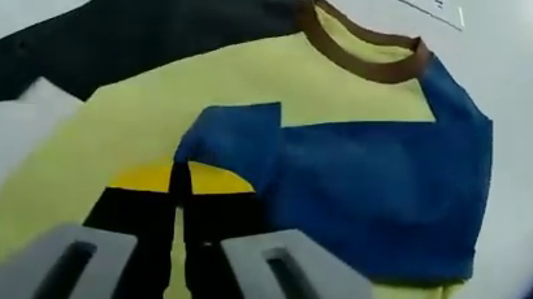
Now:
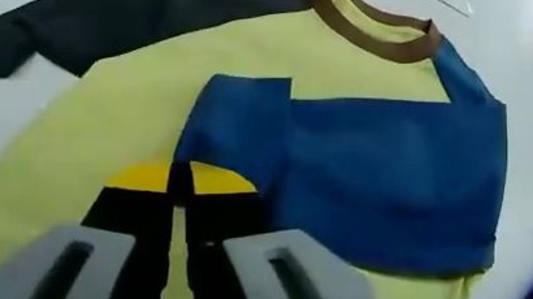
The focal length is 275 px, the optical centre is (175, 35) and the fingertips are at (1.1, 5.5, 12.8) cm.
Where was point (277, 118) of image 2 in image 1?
[268, 142]
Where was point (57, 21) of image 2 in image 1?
[60, 45]
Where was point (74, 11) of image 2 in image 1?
[76, 35]
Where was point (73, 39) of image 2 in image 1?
[76, 64]
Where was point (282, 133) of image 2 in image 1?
[273, 155]
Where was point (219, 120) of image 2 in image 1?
[213, 142]
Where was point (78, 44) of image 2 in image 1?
[81, 69]
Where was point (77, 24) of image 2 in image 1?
[79, 48]
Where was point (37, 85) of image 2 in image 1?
[43, 108]
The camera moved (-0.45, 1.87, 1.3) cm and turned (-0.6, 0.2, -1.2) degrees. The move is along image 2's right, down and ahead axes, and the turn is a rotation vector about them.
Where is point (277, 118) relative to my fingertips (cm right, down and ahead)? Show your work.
In image 1: (268, 142)
Lens distortion: too large to triangulate
Depth by eye ≈ 14.1 cm
Right of the camera ≈ 5.7 cm
Down from the camera ≈ 4.7 cm
From the fingertips = (right, down, depth) − fingertips = (5.7, 4.7, 14.1) − (1.1, 5.5, 12.8) = (4.6, -0.8, 1.3) cm
Between the fingers? maybe
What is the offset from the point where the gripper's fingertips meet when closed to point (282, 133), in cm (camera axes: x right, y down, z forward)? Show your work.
In image 1: (273, 155)
Lens distortion: too large to triangulate
Depth by eye ≈ 13.6 cm
Right of the camera ≈ 5.9 cm
Down from the camera ≈ 5.4 cm
From the fingertips = (right, down, depth) − fingertips = (5.9, 5.4, 13.6) − (1.1, 5.5, 12.8) = (4.8, -0.1, 0.8) cm
Between the fingers? maybe
